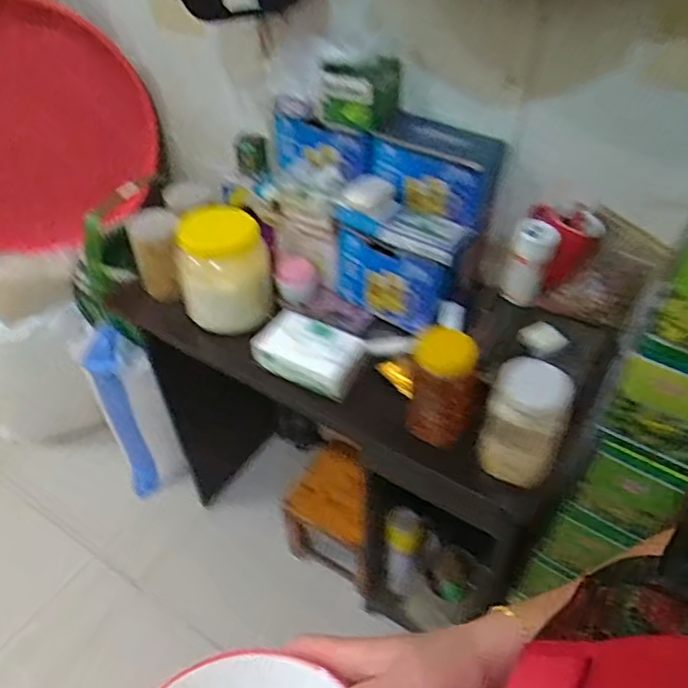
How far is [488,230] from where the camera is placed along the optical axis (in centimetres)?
93.0

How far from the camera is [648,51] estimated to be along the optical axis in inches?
28.00

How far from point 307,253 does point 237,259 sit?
142 mm

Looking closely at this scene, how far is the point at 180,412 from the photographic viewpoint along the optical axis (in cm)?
136.5

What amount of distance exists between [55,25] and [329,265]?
27.12 inches

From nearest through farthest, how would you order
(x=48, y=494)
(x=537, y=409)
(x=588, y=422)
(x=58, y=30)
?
(x=537, y=409) < (x=588, y=422) < (x=58, y=30) < (x=48, y=494)

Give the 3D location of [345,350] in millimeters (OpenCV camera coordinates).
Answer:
(2, 10, 856)

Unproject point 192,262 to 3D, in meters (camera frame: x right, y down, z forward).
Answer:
(-0.231, -0.124, 0.906)

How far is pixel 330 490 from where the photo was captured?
1.291m

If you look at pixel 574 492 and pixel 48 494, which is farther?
pixel 48 494

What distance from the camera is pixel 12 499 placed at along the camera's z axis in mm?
1545

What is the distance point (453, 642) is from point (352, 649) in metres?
0.062

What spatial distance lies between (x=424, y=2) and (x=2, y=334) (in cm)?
115.1

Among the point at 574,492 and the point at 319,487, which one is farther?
the point at 319,487

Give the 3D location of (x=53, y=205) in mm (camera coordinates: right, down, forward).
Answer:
(-637, -303, 1305)

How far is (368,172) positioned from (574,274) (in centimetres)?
35.1

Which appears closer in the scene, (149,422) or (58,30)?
(58,30)

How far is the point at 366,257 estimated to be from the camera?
3.070 ft

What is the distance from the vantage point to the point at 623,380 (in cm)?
74.9

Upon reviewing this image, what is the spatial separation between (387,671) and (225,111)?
1.072m

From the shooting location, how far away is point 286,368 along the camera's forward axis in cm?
88.2

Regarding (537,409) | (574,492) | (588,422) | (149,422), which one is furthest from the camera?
(149,422)

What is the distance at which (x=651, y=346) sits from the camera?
700 mm
